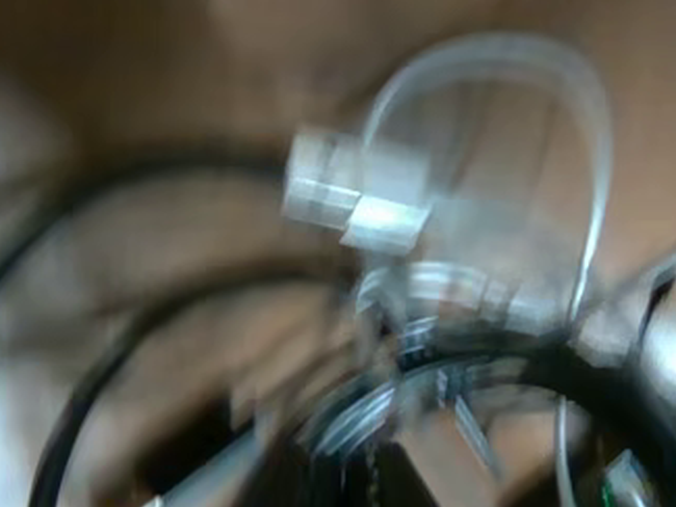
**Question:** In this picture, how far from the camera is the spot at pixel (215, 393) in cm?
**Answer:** About 16.6 cm.

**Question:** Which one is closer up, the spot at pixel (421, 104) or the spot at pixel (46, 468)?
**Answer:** The spot at pixel (46, 468).

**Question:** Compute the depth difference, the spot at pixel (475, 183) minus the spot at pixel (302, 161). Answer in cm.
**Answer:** About 5.7 cm.

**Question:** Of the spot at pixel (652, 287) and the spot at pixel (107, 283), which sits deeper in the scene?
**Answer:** The spot at pixel (652, 287).

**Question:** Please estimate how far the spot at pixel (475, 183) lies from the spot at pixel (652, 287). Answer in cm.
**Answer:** About 22.9 cm.

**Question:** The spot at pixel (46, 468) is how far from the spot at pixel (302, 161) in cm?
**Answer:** About 8.2 cm.

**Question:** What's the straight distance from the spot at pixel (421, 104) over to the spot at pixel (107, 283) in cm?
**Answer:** About 8.3 cm.

